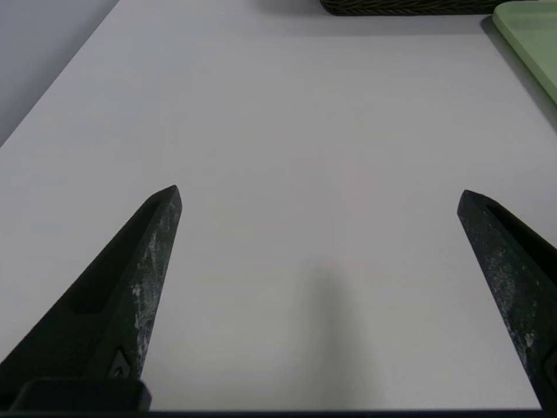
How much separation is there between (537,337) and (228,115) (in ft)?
0.853

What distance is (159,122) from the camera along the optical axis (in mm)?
298

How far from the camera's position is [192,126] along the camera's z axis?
292mm

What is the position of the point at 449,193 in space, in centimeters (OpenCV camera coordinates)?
(10.8, -1.0, 23.2)

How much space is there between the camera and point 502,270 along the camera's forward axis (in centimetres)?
9.6

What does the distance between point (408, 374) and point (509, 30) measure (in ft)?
1.144

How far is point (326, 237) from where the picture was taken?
0.214 m

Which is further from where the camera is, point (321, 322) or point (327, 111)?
point (327, 111)

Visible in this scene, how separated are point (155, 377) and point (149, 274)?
0.318ft

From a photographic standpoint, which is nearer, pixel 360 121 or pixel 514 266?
pixel 514 266

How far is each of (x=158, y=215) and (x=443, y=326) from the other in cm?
14.4

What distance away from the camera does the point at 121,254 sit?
8.9 cm

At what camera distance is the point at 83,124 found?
30.2 centimetres

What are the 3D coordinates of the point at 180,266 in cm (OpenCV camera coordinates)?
(-5.3, 3.1, 20.7)

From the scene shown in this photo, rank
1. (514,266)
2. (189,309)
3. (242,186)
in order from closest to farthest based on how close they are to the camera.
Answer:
1. (514,266)
2. (189,309)
3. (242,186)

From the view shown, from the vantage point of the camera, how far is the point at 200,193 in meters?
0.243

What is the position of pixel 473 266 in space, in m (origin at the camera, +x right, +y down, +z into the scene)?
(0.104, 0.031, 0.196)

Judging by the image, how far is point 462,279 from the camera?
0.191 meters

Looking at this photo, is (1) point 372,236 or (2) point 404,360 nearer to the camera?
(2) point 404,360

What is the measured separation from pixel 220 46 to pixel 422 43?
0.202m

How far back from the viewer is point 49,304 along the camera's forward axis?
195 mm

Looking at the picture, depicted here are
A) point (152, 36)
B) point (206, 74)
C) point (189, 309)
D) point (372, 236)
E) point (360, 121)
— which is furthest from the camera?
point (152, 36)

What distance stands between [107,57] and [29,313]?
0.909 ft
